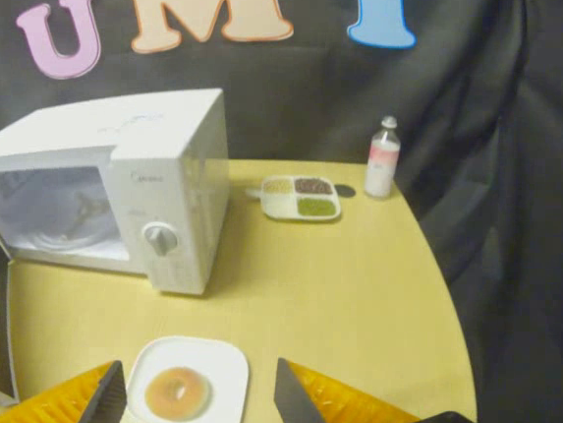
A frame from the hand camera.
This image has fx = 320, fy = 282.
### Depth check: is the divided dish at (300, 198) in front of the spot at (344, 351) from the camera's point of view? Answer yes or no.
no

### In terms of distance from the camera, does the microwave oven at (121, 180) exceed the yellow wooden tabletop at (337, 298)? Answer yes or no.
no

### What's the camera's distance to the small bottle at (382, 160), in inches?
24.1 inches

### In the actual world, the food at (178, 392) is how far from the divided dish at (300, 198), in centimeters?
45.4 centimeters

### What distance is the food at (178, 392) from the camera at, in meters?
0.282 meters

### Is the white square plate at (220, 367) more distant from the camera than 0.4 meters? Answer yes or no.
no

